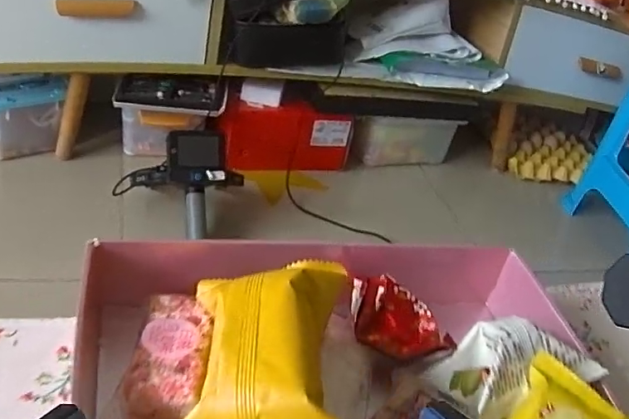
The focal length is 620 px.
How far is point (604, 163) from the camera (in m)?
1.066
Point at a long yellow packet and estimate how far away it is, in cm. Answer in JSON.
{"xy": [264, 372], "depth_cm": 22.5}
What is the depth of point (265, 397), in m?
0.219
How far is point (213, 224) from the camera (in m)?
0.956
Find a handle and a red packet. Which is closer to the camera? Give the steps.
Handle: pixel (196, 172), depth ≈ 85.6 cm
Red packet: pixel (399, 319), depth ≈ 30.9 cm
Comparison: 30.9 < 85.6
Closer to the camera: red packet
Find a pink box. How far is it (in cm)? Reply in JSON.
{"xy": [519, 276], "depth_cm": 34.5}
